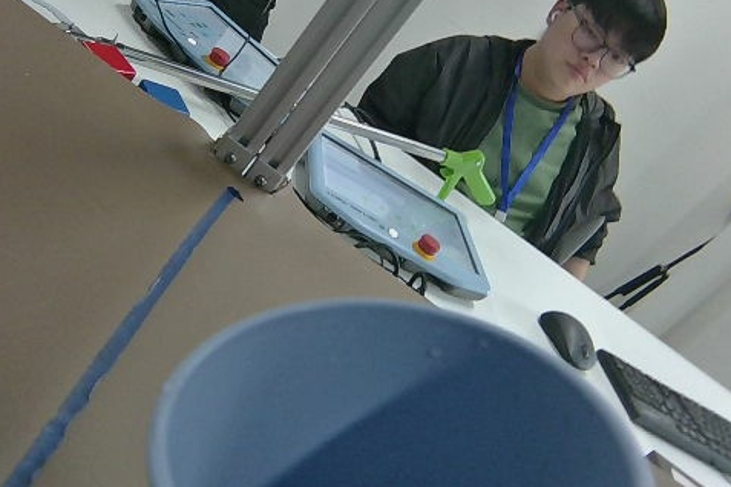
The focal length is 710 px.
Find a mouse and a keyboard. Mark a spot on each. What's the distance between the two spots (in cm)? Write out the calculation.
Mouse: at (564, 330), depth ≈ 103.9 cm
Keyboard: at (662, 411), depth ≈ 103.2 cm
Offset across the image ≈ 18.4 cm
Depth offset = 103.9 − 103.2 = 0.7 cm
Straight-line distance = √(offset across the image² + depth offset²) = √(18.4² + 0.7²) = 18.4 cm
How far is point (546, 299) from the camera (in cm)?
116.8
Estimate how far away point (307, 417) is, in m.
0.167
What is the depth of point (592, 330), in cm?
118.7
